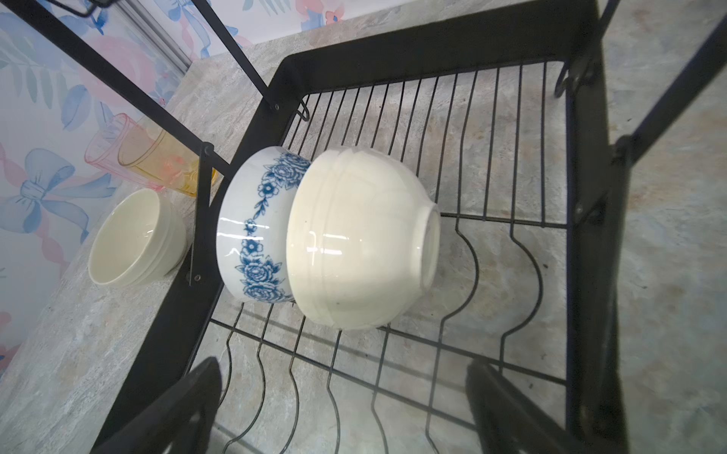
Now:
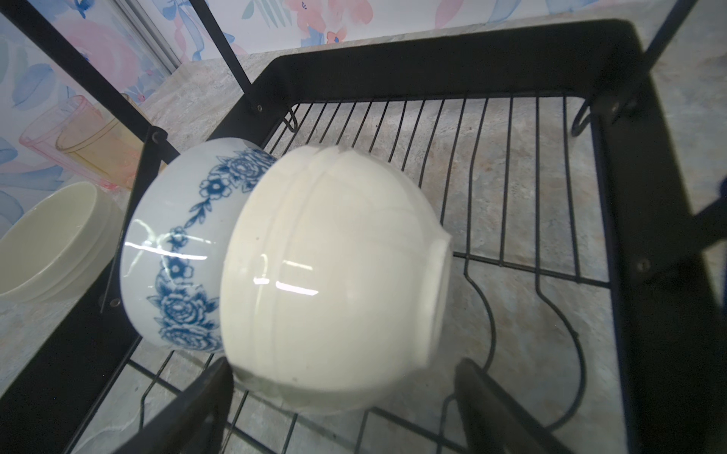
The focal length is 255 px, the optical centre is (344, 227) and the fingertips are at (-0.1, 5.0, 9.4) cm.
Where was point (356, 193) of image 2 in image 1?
[366, 183]
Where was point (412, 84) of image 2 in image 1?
[408, 66]
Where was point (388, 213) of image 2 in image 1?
[388, 194]
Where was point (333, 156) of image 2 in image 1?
[349, 157]
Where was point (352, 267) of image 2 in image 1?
[366, 233]
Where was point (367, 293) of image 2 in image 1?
[377, 249]
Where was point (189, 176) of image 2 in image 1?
[249, 184]
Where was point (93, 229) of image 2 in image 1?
[163, 226]
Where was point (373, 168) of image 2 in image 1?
[377, 162]
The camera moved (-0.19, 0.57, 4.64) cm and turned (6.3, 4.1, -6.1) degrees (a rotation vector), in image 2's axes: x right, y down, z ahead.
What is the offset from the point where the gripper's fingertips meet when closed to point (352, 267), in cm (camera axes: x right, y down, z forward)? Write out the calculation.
Match in image 1: (366, 233)
Lens distortion: small
Corrected for the turn = (366, 233) rotated by (-6.3, -4.1, 6.1) degrees = (346, 262)
Shift in x = 346 - 352 = -6 px, too small to triangulate
Estimated depth ≈ 7.5 cm
Right of the camera = (x - centre x) · depth / focal length = (352 - 344) · 7.5 / 255 = 0.2 cm
Down from the camera = (y - centre y) · depth / focal length = (267 - 227) · 7.5 / 255 = 1.2 cm
From the fingertips = (right, down, depth) - fingertips = (0.2, 1.2, 7.5) - (-0.1, 5.0, 9.4) = (0.3, -3.8, -1.9) cm
Would the fingertips close on that exact spot? no
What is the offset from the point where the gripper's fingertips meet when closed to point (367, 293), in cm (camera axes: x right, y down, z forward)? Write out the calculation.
Match in image 1: (377, 249)
Lens distortion: small
Corrected for the turn = (377, 249) rotated by (-6.3, -4.1, 6.1) degrees = (355, 280)
Shift in y = 280 - 293 = -13 px
Pixels from centre = 280 - 227 = 53 px
Depth = (focal length · move down - pixels from centre · move ahead) / shift = (255 · 0.57 - 53 · 4.64) / (-13) = (145.35 - 245.92) / (-13) = -100.57 / (-13) = 7.7 cm
Right of the camera = (x - centre x) · depth / focal length = (367 - 344) · 7.7 / 255 = 0.7 cm
Down from the camera = (y - centre y) · depth / focal length = (293 - 227) · 7.7 / 255 = 2.0 cm
From the fingertips = (right, down, depth) - fingertips = (0.7, 2.0, 7.7) - (-0.1, 5.0, 9.4) = (0.8, -3.0, -1.7) cm
Would the fingertips close on that exact spot? no
